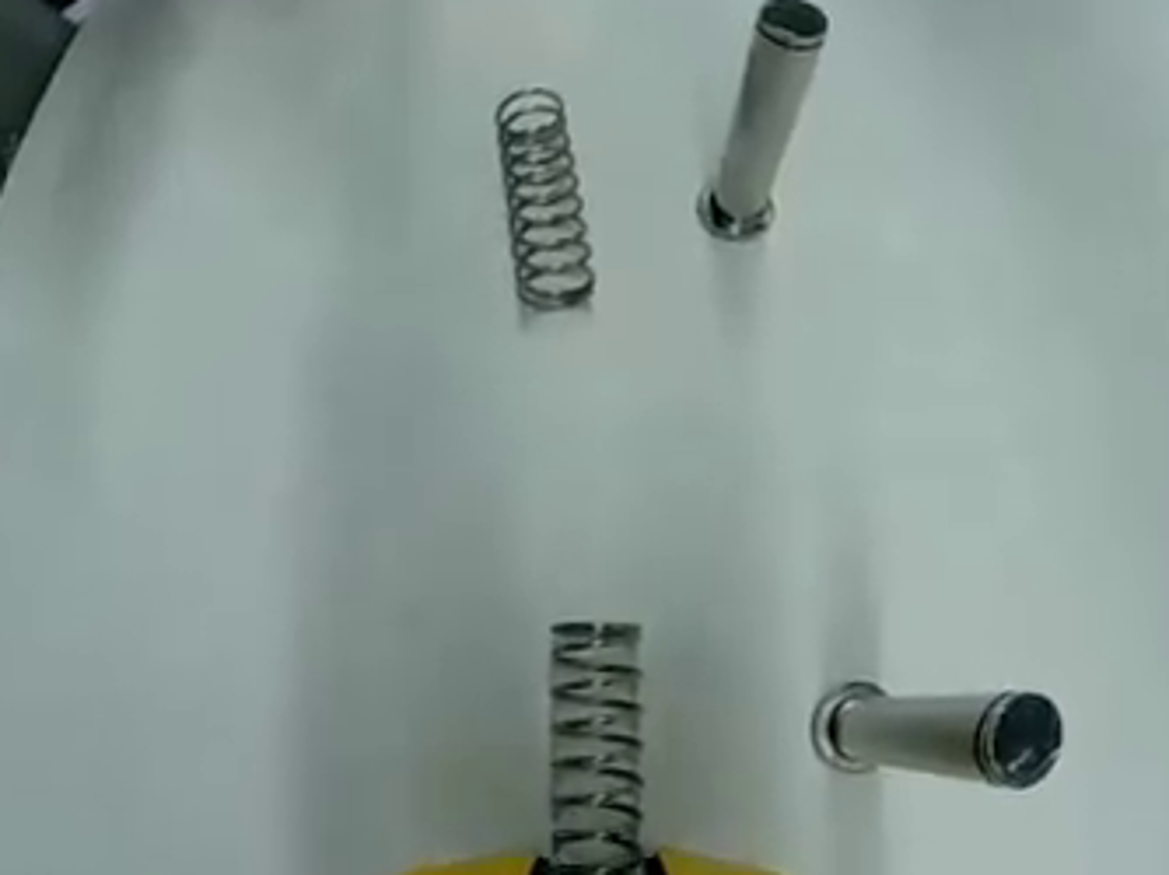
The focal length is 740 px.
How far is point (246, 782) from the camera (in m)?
0.12
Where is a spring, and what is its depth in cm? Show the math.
Position in the image: (593, 656)
Edges: (551, 773), (642, 773)
Apparent size = 642 − 551 = 91 px
Actual size ≈ 1.6 cm
Depth = focal length × actual size ÷ apparent size = 740 × 1.6 ÷ 91 = 13.0 cm
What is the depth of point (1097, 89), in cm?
16.6
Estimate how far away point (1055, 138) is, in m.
0.16
